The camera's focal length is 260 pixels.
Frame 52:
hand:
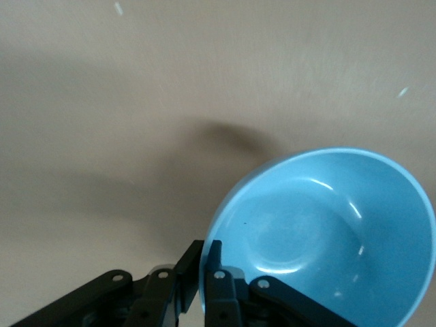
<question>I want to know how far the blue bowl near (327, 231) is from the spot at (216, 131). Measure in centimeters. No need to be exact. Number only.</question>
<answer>11</answer>
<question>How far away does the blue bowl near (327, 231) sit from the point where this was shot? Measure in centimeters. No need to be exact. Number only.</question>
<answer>19</answer>
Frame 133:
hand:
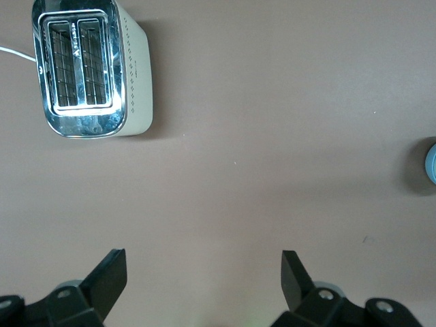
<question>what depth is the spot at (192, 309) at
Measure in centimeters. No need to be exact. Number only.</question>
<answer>69</answer>
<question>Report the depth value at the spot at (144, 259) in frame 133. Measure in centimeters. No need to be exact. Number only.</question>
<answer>68</answer>
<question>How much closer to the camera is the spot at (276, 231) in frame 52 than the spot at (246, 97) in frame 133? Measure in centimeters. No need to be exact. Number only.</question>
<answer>42</answer>
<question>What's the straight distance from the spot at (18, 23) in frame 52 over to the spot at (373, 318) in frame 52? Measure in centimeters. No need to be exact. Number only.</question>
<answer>29</answer>
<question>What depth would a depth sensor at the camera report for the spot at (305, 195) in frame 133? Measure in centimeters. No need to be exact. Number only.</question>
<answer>64</answer>
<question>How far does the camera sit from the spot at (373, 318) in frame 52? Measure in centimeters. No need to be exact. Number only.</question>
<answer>17</answer>
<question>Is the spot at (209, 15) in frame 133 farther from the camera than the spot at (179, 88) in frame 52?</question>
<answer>Yes</answer>
